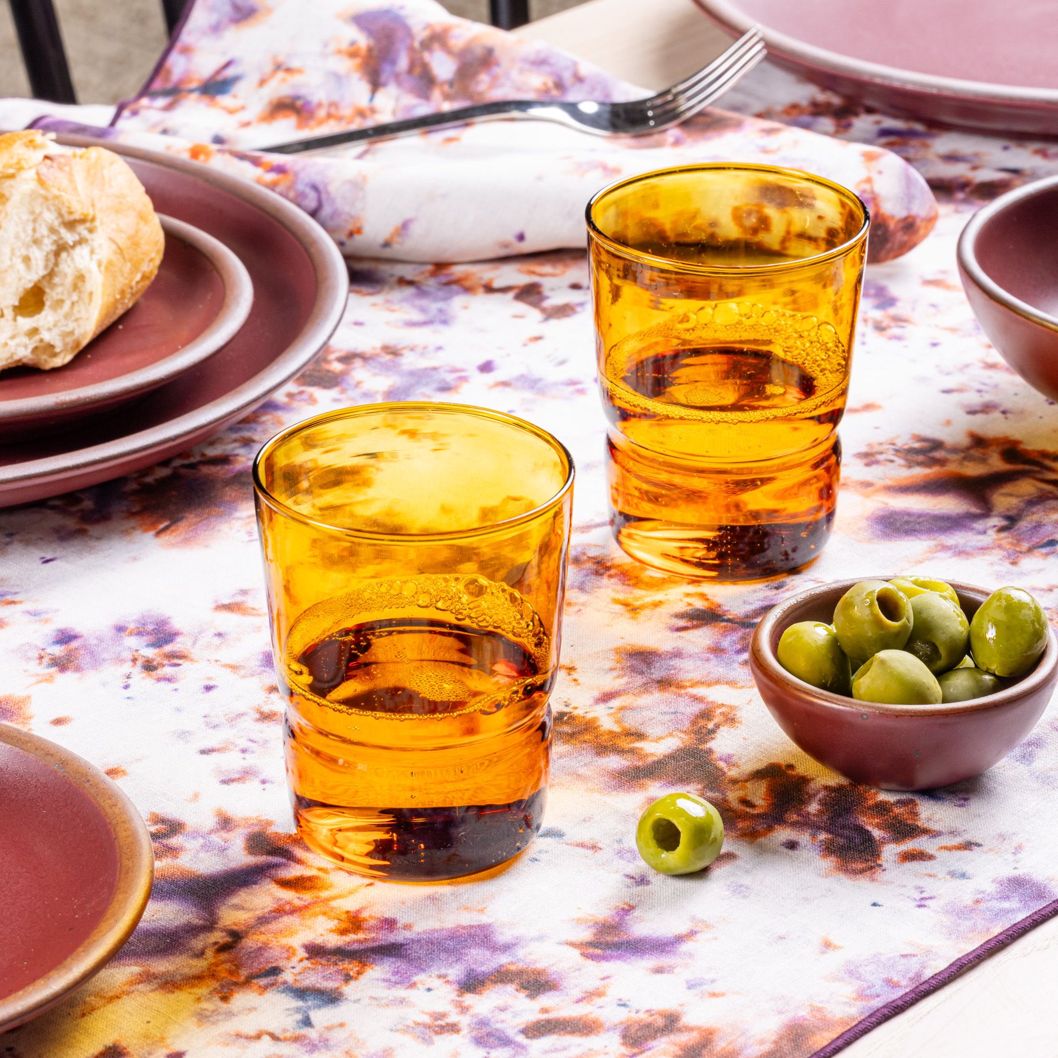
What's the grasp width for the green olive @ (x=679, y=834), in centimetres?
2.0
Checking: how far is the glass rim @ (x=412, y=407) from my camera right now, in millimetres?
496
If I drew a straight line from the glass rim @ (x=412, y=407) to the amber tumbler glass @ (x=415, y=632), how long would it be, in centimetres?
5.5
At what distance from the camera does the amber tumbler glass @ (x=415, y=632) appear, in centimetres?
47.4
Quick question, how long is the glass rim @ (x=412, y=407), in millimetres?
71
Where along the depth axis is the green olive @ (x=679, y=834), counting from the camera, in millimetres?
480
